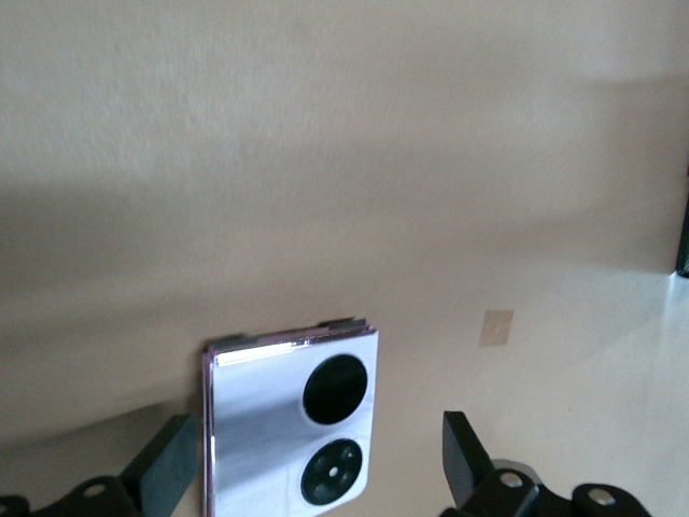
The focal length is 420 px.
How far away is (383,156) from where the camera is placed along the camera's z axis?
18.9cm

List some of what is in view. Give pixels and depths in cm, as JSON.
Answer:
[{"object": "lavender flip phone", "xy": [292, 425], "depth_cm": 17.4}]

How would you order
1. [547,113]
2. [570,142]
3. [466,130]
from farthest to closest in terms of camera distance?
[570,142], [547,113], [466,130]

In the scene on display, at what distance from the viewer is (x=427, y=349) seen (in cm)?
23.2

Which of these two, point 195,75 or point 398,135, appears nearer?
point 195,75

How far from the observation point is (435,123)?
0.662 feet

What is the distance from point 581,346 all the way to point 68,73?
0.37 meters

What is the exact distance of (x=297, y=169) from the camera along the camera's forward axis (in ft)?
0.55

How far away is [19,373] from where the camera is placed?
13.1cm

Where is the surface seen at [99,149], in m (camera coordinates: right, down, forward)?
(-0.079, -0.036, 0.131)

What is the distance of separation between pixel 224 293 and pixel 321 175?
0.204 ft

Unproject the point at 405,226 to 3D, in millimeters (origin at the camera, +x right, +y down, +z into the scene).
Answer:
(28, -18, 204)

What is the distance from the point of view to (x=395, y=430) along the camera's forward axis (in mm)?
232

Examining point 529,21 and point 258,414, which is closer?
point 258,414

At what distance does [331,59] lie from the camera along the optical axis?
166 millimetres

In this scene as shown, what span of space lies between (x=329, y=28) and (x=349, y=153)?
0.159 feet

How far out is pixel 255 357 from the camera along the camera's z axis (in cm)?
15.9

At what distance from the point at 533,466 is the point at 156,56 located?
0.37m
